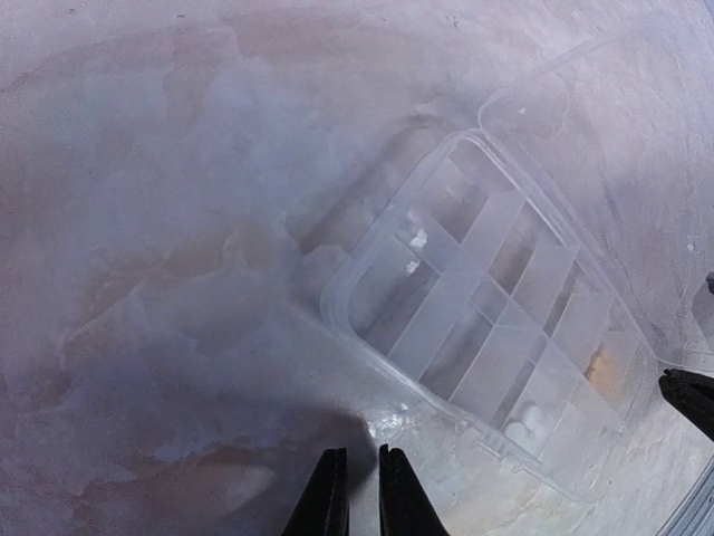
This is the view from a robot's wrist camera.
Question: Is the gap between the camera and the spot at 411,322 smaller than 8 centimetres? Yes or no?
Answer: No

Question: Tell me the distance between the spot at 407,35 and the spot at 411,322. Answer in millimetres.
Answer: 90 millimetres

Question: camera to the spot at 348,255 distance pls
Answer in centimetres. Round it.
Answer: 10 centimetres

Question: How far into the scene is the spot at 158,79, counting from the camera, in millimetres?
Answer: 85 millimetres

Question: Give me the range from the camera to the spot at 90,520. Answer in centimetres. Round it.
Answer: 7 centimetres

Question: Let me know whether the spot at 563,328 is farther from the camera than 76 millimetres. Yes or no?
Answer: Yes

